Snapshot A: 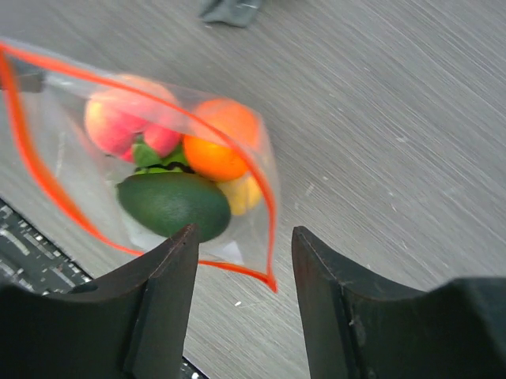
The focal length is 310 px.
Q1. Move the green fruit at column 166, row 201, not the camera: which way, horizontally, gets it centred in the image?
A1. right

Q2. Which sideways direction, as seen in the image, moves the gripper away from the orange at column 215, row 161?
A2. right

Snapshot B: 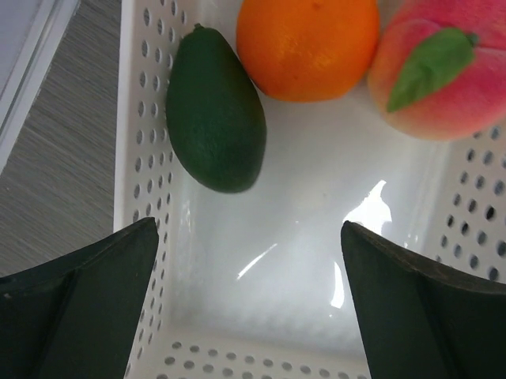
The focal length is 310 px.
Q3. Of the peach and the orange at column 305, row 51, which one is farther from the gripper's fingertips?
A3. peach

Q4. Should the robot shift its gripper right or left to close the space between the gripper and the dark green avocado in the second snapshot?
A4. left

